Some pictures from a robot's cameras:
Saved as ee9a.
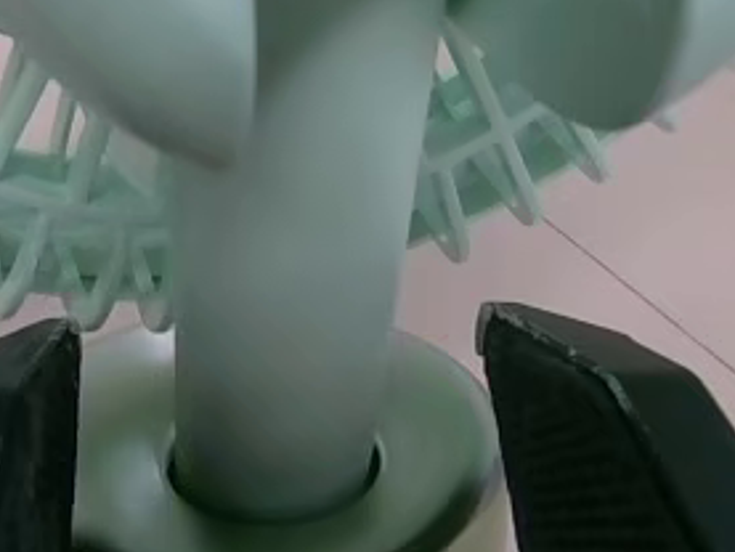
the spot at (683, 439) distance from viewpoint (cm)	7.5
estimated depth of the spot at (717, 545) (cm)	6.7
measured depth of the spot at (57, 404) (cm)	8.8
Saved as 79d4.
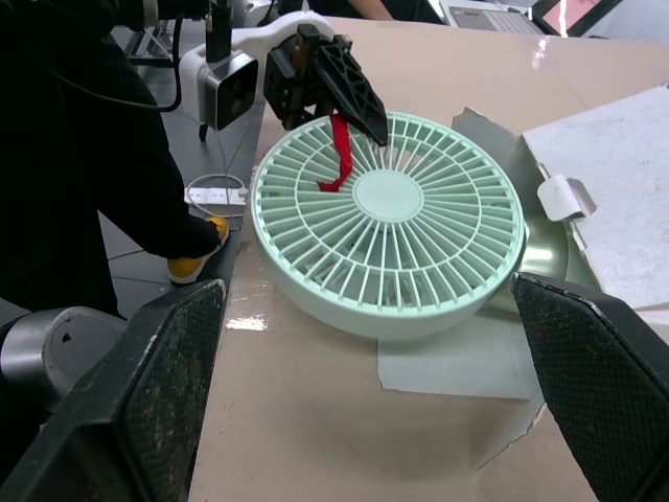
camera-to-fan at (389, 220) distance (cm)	21.4
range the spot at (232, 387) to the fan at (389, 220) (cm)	12.4
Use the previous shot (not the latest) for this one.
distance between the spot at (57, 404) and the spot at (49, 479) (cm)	0.7
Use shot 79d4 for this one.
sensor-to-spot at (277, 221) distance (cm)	21.1
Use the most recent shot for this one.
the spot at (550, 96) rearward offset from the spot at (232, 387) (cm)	28.1
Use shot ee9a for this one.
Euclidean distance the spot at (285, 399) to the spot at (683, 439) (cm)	3.1
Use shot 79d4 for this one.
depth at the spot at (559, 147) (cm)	24.1
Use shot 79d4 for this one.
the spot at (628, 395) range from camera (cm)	6.1
